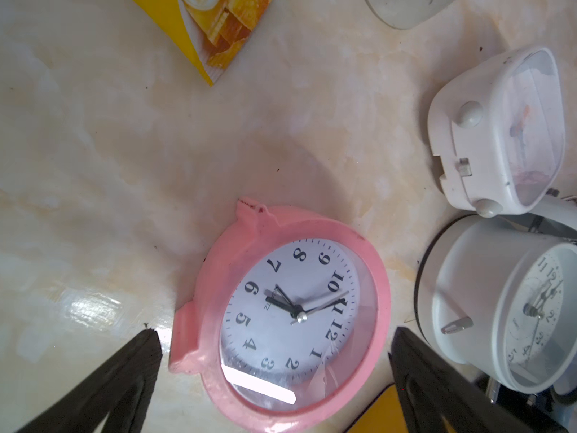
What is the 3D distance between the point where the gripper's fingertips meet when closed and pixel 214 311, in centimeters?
2.6

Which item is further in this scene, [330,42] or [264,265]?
[330,42]

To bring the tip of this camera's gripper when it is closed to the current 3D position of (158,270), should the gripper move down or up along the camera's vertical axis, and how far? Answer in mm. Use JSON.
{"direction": "up", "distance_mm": 20}

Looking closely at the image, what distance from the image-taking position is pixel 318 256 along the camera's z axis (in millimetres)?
123

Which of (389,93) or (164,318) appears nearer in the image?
(164,318)

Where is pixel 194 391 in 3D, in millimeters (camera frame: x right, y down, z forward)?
(-56, 97, 143)

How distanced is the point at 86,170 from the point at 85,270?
0.046 metres

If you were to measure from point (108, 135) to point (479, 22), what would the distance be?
262 millimetres

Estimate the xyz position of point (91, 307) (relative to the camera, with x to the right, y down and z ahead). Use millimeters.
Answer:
(-100, 43, 116)

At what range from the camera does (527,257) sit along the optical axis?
16.5 centimetres

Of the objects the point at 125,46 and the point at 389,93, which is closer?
the point at 125,46

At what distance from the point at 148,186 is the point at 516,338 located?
25.5 centimetres

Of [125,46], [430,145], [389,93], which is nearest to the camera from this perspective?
[125,46]

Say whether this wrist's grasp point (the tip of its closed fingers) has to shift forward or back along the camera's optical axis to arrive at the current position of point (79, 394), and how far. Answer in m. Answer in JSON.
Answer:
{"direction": "back", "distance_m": 0.033}

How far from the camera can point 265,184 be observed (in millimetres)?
142

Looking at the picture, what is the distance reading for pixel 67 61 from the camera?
9.8 cm

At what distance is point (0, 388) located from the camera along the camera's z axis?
0.350ft

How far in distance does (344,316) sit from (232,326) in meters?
0.061

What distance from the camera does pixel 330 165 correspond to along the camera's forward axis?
156 millimetres

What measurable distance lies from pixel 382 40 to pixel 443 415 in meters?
0.180

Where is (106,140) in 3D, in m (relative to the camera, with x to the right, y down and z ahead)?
(-0.087, -0.034, 0.108)

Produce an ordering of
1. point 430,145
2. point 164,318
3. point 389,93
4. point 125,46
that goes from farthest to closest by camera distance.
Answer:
1. point 430,145
2. point 389,93
3. point 164,318
4. point 125,46

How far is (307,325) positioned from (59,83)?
158 mm

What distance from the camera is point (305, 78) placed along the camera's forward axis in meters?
0.141

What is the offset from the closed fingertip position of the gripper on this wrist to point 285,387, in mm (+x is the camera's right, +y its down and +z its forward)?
(5, 33, 28)

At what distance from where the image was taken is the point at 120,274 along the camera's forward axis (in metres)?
0.119

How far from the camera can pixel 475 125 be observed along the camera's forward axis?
149 millimetres
